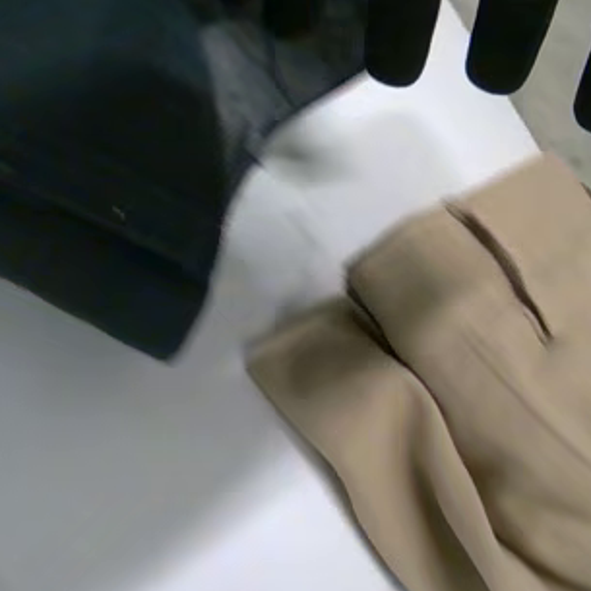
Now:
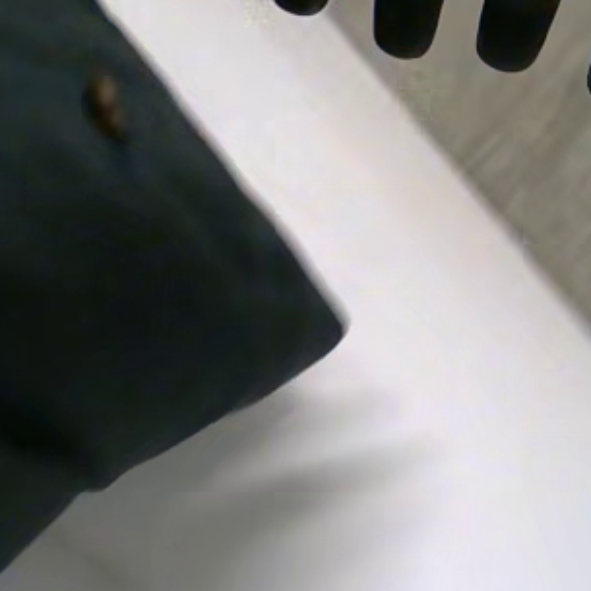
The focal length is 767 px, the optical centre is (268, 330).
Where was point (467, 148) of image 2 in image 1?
out of view
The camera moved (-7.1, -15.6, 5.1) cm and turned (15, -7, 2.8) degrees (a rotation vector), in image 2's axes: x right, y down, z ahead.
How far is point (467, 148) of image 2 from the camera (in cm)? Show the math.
In image 1: out of view, so can't triangulate
Depth by eye ≈ 65.6 cm
